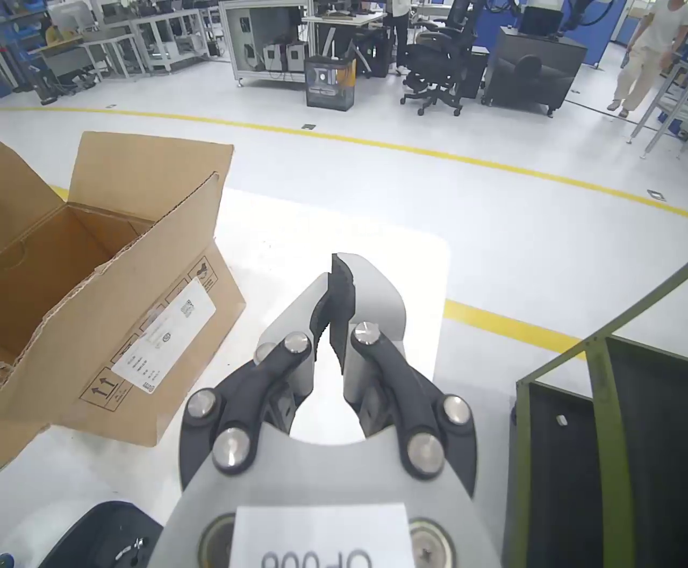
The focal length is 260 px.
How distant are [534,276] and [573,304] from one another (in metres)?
0.213

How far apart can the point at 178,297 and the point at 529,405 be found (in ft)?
3.373

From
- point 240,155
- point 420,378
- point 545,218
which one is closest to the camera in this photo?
point 420,378

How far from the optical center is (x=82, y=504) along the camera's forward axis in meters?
0.280

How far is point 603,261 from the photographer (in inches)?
52.81

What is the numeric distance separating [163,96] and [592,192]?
4.581m

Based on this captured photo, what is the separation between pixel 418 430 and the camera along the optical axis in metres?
0.061

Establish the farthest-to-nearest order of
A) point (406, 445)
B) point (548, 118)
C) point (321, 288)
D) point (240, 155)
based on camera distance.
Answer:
point (548, 118) > point (240, 155) > point (321, 288) > point (406, 445)

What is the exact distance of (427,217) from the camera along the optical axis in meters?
1.585

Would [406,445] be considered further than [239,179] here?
No

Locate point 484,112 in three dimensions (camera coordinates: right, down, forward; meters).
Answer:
(1.625, -1.770, 2.616)

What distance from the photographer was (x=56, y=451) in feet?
1.027

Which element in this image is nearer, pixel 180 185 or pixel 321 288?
pixel 321 288

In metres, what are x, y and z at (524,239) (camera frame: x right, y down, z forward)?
(1.131, -0.227, 1.456)

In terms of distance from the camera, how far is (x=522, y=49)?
7.283 ft

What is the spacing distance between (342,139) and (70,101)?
3981 millimetres

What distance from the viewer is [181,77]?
3.644 m

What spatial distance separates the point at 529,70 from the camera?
2316 millimetres

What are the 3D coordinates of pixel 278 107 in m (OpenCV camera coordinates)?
(-0.596, -1.850, 2.744)

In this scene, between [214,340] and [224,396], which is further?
[214,340]

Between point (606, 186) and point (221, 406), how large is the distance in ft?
9.343

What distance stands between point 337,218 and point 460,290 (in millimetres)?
913

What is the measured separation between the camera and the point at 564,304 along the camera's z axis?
1181 millimetres
